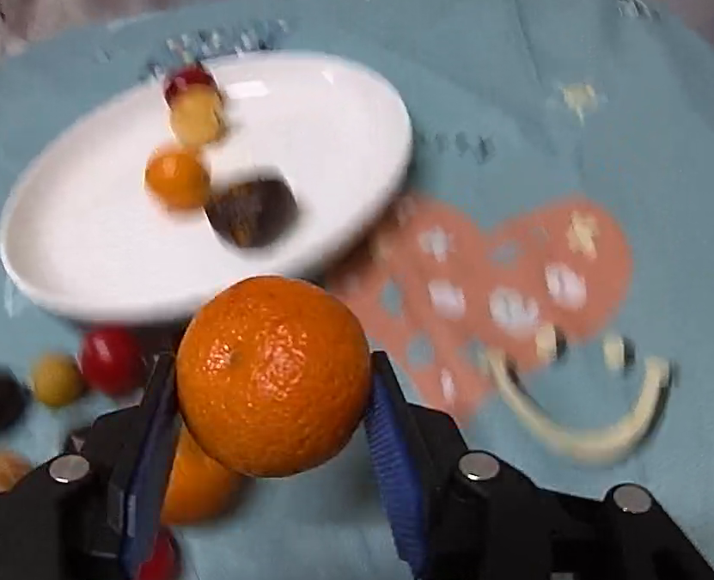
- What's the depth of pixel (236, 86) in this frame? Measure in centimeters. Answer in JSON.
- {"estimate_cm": 37.4}
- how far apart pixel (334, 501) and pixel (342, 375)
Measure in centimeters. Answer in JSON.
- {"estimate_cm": 9.2}
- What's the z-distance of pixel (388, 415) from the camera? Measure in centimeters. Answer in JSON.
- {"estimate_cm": 9.9}
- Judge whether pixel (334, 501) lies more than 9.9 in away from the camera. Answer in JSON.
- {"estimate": false}
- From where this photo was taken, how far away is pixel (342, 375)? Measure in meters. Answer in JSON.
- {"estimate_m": 0.105}
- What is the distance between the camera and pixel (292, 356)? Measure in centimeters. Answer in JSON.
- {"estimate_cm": 10.3}
